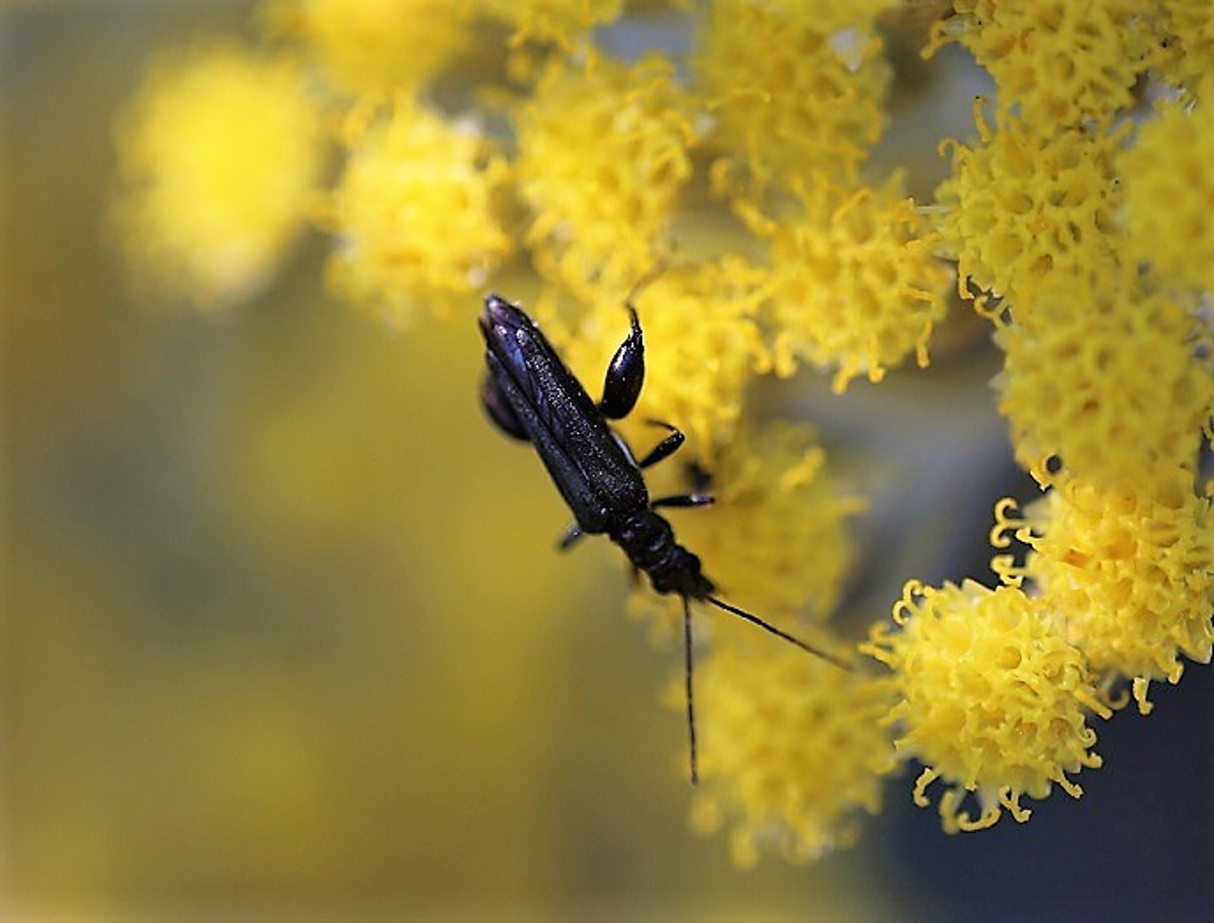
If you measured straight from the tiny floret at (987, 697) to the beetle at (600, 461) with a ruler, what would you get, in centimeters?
Around 1.0 cm, point to point.
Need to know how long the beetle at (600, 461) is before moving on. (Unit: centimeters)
I'd say 1.2 cm.
